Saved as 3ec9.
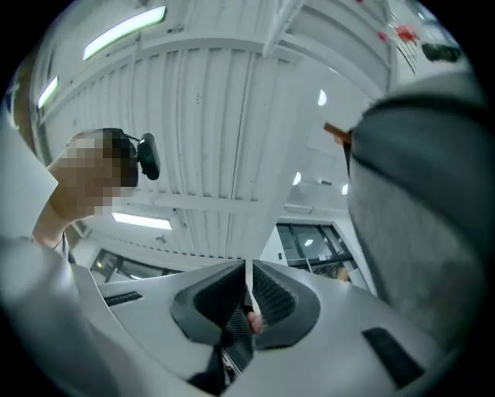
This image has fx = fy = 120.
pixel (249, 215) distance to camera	6.6 feet
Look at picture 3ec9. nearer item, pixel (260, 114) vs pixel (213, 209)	pixel (260, 114)
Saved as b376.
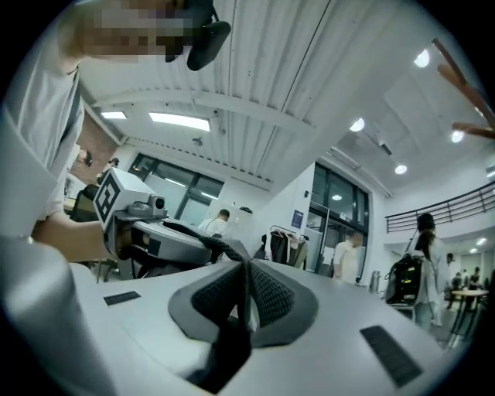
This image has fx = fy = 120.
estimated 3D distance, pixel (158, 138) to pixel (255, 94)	9.9 feet
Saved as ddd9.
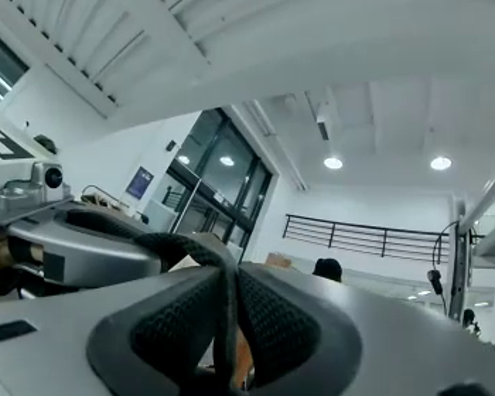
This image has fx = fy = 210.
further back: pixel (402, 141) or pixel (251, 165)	pixel (251, 165)
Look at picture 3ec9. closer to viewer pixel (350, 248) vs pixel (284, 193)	pixel (284, 193)
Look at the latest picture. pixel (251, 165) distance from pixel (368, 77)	15.8 feet
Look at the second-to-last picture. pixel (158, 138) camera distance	8.5 feet
